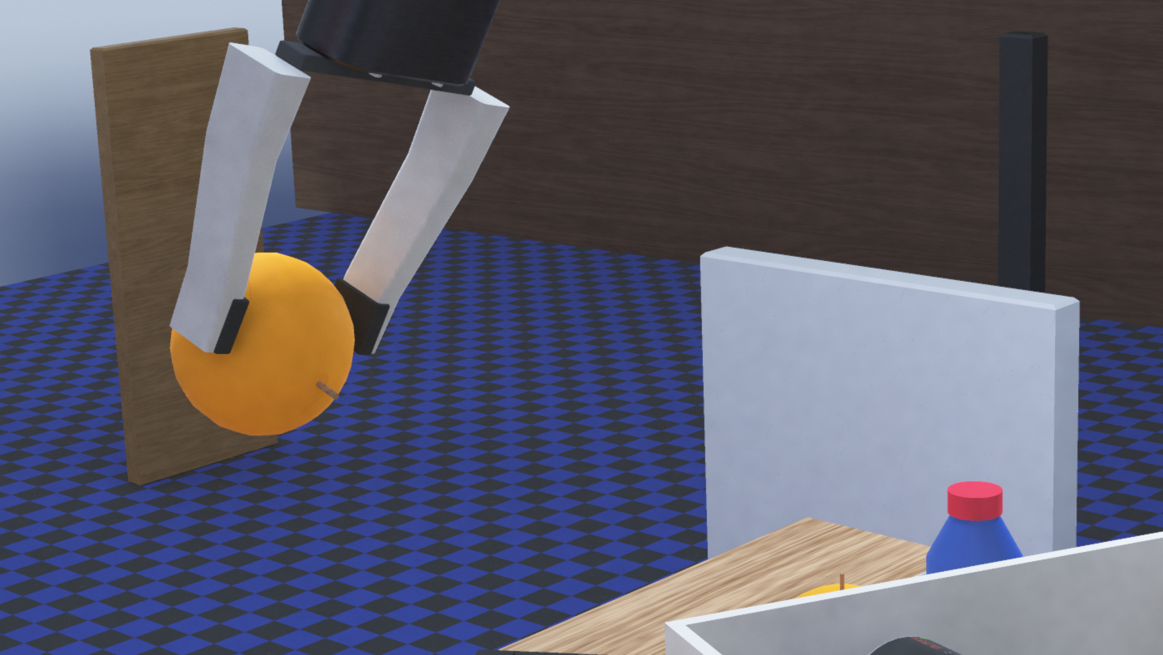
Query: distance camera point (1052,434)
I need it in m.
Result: 2.25
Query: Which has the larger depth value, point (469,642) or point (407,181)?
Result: point (469,642)
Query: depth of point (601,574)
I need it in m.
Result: 3.59
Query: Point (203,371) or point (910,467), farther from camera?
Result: point (910,467)
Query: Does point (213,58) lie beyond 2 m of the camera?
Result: yes
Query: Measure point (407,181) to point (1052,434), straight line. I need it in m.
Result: 1.47
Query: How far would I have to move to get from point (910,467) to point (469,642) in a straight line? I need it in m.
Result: 1.13
